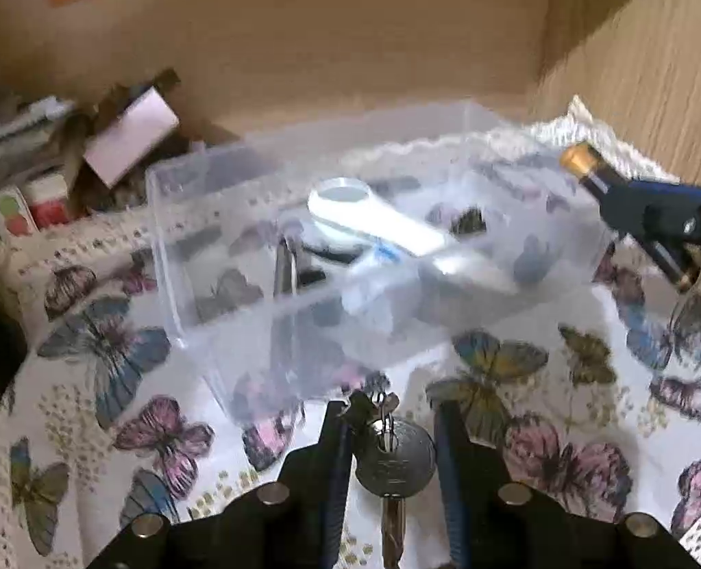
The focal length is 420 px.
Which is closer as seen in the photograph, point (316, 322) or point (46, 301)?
point (316, 322)

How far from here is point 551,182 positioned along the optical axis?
0.263m

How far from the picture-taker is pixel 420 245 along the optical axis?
0.251 meters

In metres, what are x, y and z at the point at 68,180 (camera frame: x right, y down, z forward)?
(-0.191, -0.072, 0.232)

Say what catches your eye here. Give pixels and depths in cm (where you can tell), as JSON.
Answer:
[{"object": "tube", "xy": [584, 168], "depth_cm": 14.8}, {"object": "silver key", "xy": [395, 469], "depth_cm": 10.9}, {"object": "clear plastic bin", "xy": [231, 195]}]

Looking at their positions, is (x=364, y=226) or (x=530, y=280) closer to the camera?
(x=530, y=280)

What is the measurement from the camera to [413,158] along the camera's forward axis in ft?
1.216

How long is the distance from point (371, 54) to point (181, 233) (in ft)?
0.815

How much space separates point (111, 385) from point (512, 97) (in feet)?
1.685

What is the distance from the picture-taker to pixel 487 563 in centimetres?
6.0

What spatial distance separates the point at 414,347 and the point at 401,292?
0.160 feet

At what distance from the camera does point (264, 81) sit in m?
0.349

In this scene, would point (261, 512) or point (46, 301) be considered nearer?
point (261, 512)

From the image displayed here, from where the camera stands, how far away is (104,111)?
0.788ft

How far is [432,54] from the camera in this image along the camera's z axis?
393mm

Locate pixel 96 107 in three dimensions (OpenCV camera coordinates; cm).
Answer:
(-22.1, -15.3, 29.1)

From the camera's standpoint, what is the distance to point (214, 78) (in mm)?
326

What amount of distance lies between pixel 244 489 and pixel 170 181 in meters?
0.190
